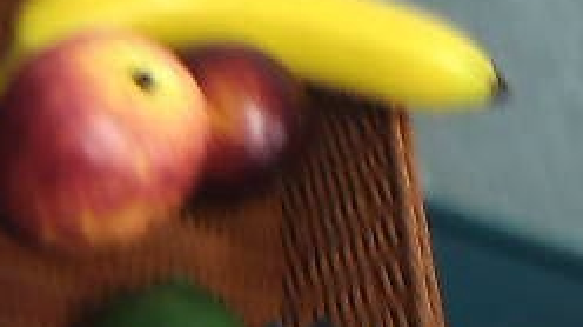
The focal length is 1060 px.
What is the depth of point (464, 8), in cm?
68.0
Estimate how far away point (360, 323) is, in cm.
37.7
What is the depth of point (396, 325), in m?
0.37
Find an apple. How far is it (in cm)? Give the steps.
Pixel: (97, 132)
Edge pixels: (29, 239), (163, 49)
Span in the image = √((163 − 29)² + (239 − 49)²) = 232 px
Actual span ≈ 7.6 cm
Depth = focal length × actual span ÷ span in the image = 1060 × 7.6 ÷ 232 = 34.7 cm
